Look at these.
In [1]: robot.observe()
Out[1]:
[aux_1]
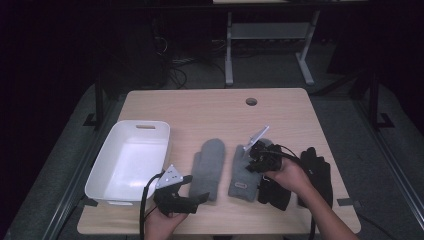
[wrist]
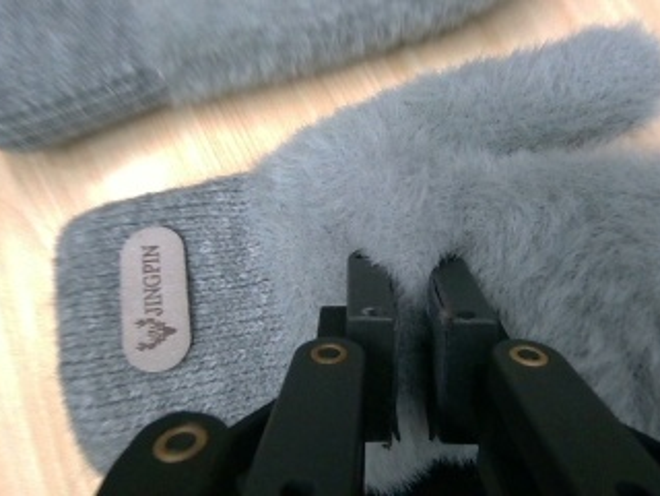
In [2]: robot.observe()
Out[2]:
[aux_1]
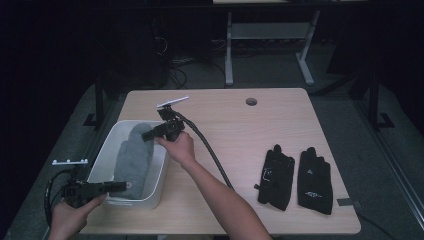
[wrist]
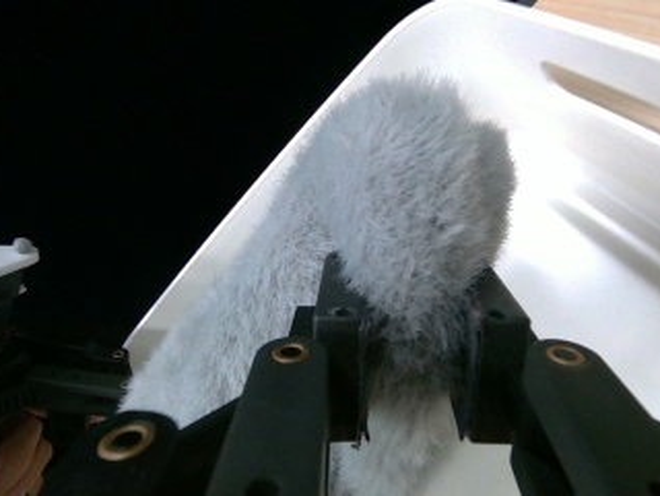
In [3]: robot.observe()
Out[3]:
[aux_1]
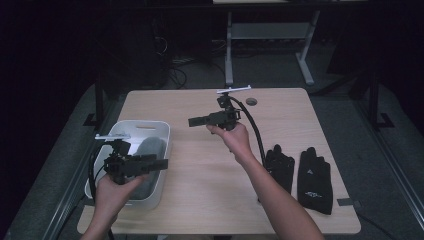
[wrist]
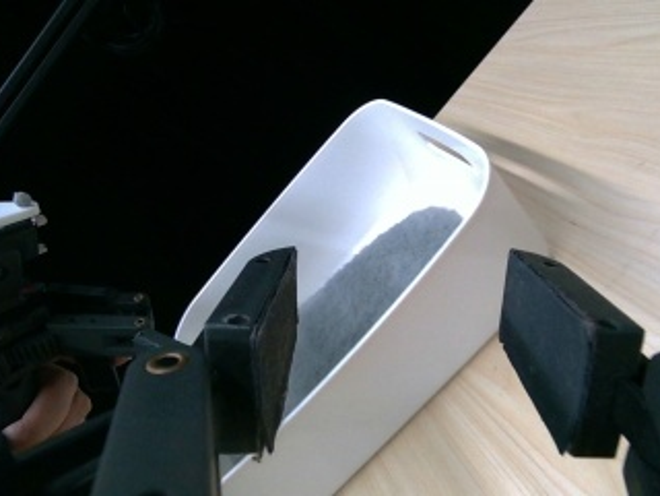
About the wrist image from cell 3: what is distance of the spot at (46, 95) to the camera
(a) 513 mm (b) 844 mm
(b) 844 mm
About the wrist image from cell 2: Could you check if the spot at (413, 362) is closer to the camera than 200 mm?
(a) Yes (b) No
(a) Yes
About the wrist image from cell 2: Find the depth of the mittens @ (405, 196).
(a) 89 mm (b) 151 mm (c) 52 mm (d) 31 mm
(a) 89 mm
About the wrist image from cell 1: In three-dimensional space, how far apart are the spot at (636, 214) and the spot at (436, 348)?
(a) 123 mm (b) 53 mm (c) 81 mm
(b) 53 mm
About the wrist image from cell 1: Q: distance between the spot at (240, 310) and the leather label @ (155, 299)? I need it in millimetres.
19 mm
